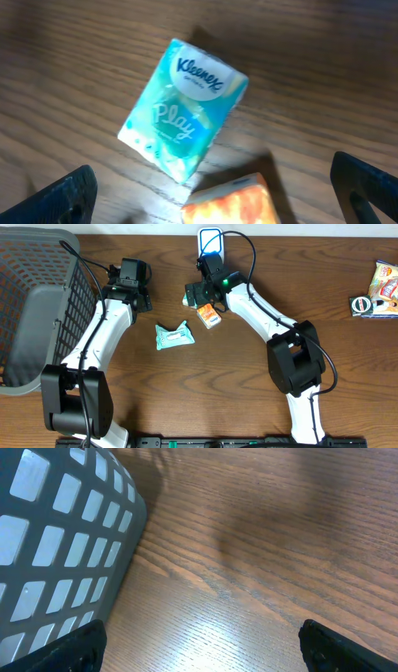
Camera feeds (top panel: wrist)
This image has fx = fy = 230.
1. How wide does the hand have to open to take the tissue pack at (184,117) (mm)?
51 mm
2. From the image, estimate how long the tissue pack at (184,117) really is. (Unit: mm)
73 mm
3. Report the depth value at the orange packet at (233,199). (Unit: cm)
13 cm
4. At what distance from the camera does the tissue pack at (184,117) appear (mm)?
132 mm
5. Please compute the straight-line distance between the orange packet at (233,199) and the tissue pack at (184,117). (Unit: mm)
54 mm
